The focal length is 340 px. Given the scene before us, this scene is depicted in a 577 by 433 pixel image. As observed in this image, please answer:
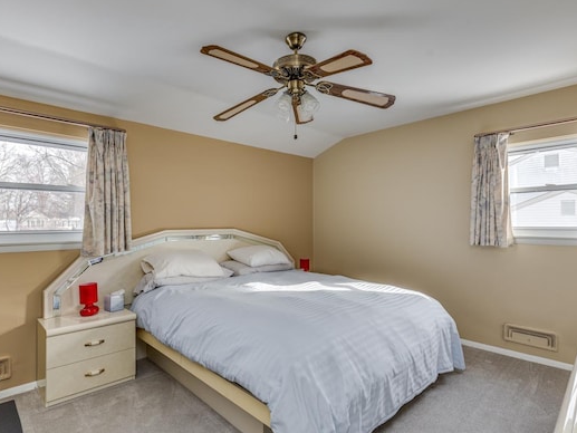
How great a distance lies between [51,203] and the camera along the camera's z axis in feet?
9.56

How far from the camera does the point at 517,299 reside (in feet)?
11.2

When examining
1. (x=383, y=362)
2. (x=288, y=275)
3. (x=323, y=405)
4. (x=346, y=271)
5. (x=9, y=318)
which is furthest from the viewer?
(x=346, y=271)

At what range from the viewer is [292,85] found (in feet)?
7.05

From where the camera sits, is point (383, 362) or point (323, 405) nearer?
point (323, 405)

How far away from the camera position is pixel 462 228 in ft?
12.4

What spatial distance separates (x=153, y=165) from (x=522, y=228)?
377cm

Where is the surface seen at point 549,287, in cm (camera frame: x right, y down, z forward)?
(241, 66, 326)

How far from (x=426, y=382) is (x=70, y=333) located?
2651mm

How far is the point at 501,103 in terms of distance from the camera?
352 cm

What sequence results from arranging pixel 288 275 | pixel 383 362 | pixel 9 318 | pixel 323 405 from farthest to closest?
pixel 288 275 > pixel 9 318 > pixel 383 362 > pixel 323 405

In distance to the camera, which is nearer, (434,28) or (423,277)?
(434,28)

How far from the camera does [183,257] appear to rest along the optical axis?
328 cm

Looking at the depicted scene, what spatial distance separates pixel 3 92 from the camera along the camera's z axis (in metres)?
2.57

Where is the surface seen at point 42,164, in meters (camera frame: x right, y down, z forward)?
(-2.16, -0.46, 2.87)

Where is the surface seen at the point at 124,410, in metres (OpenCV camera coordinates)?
(-1.18, 1.39, 2.33)

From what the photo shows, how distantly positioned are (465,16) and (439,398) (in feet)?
8.50

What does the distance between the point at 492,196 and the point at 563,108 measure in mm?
933

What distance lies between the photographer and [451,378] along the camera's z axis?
2882 mm

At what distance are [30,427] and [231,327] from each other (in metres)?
1.51

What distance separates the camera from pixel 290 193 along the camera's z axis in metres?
4.97

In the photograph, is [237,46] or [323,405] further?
[237,46]

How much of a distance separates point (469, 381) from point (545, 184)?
6.54 feet
